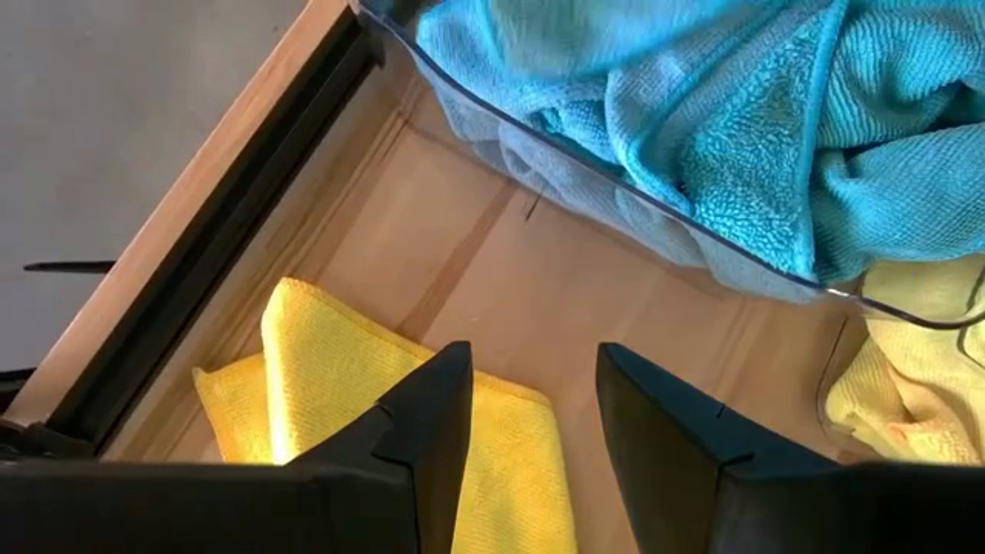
Suppose the image is cut down the middle and the two halves trade places. Would the part of the yellow towel near (285, 397) then sit in the left-hand half?
no
To push the teal towel near (754, 116) off the nearer of the photo's left and right edges, which side of it do I poke, right or left?
left
